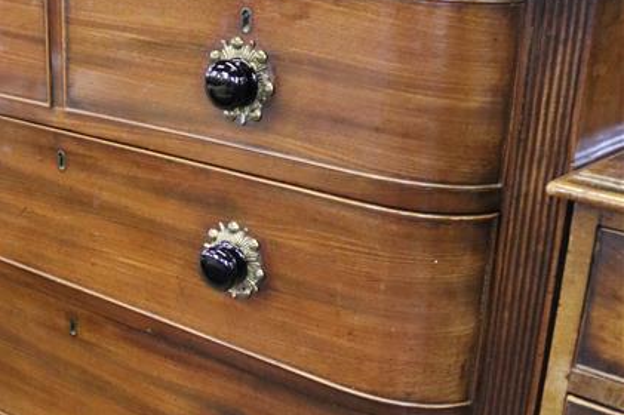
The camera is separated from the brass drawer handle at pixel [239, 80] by one hundred forty-nine centimetres.
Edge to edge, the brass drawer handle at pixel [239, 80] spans eight centimetres.
